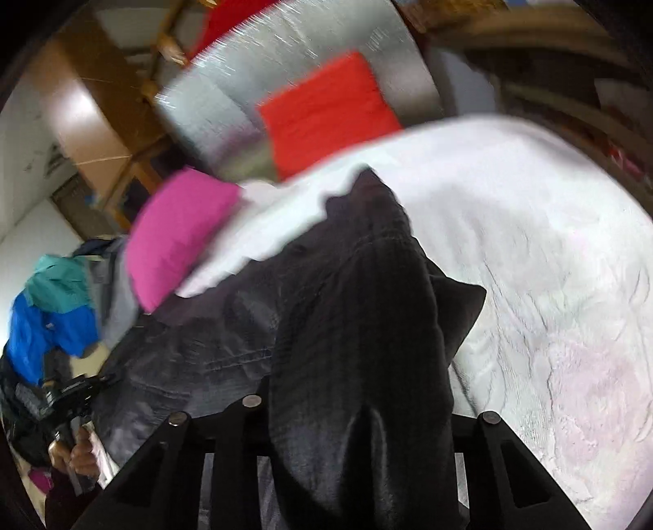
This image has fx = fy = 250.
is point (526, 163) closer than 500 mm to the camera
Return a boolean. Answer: True
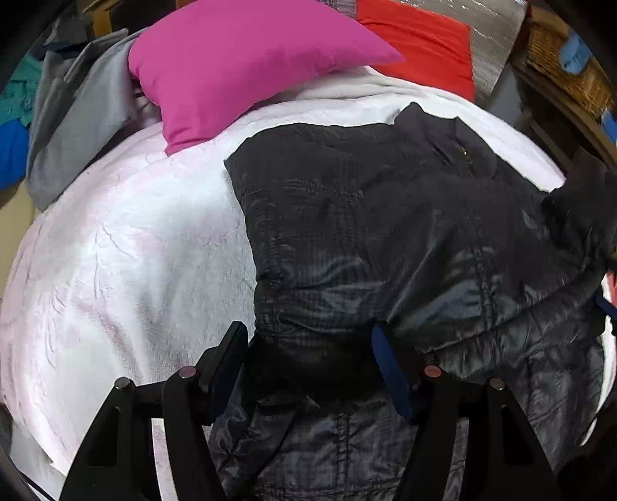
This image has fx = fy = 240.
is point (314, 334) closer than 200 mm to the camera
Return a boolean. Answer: True
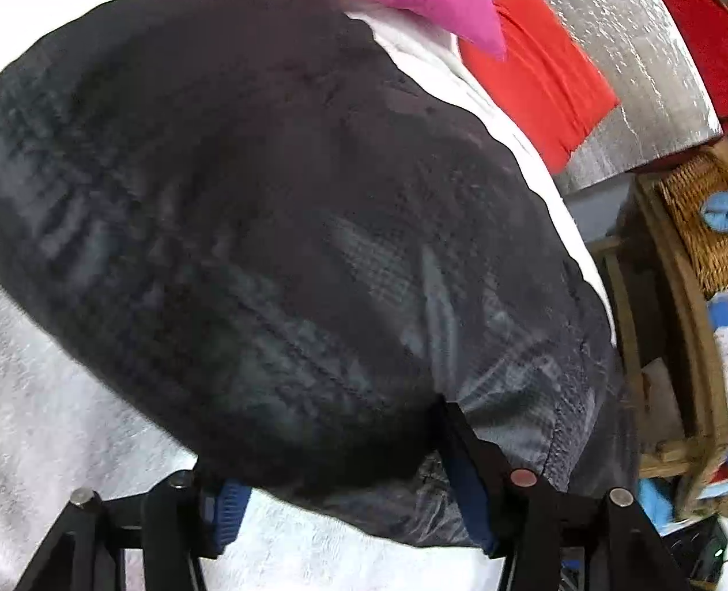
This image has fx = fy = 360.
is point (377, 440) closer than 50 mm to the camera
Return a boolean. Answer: False
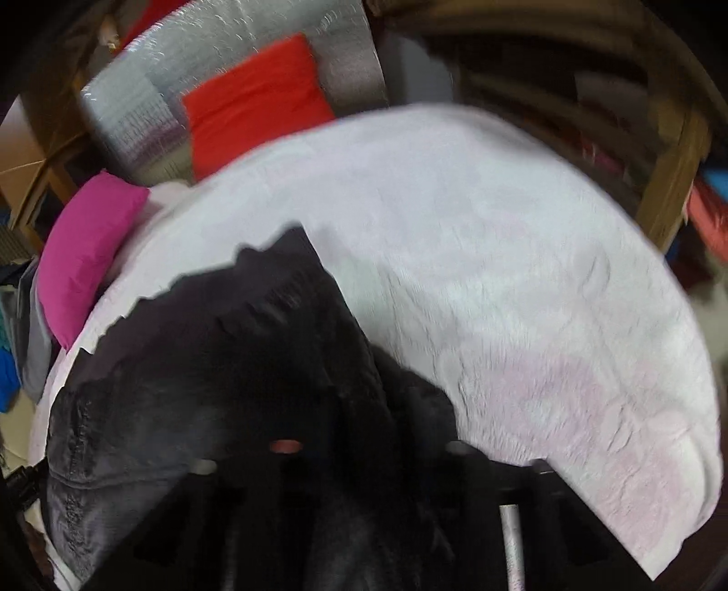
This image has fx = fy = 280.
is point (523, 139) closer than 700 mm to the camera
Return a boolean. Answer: True
